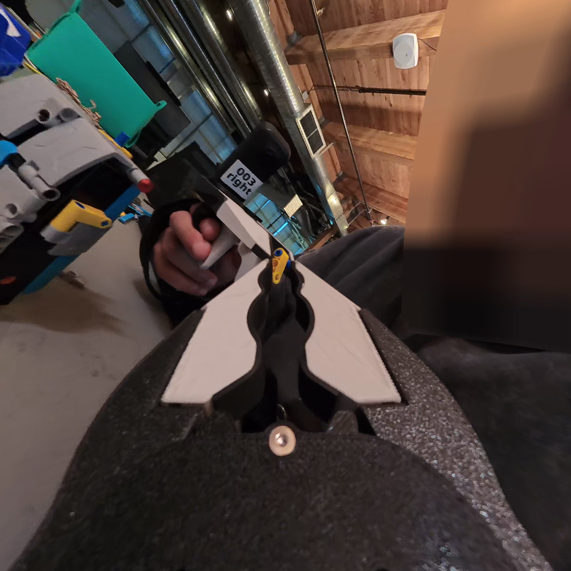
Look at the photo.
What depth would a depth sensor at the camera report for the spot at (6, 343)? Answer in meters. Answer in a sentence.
The camera is 0.126 metres from the spot at (6, 343).
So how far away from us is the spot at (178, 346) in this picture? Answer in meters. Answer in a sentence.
The depth is 0.078 metres.
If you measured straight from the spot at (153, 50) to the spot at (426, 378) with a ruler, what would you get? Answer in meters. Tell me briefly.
Best guess: 7.488 metres.
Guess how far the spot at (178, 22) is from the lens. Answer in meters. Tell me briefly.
Looks like 4.211 metres.
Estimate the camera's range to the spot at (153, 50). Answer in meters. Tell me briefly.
Approximately 4.982 metres.
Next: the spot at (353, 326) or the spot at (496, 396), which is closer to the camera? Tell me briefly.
Should be the spot at (353, 326).
